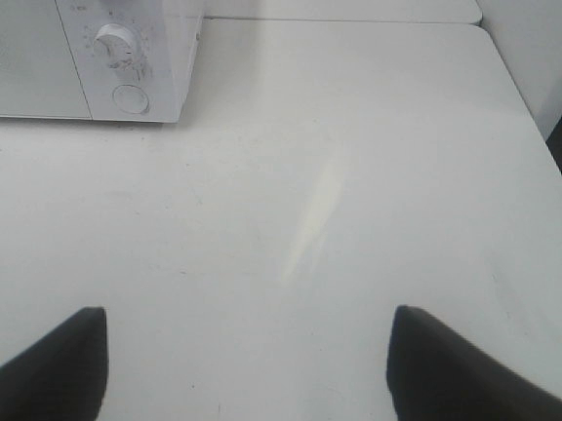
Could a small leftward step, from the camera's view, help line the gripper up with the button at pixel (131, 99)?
yes
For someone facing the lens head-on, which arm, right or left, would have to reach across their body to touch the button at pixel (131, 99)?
left
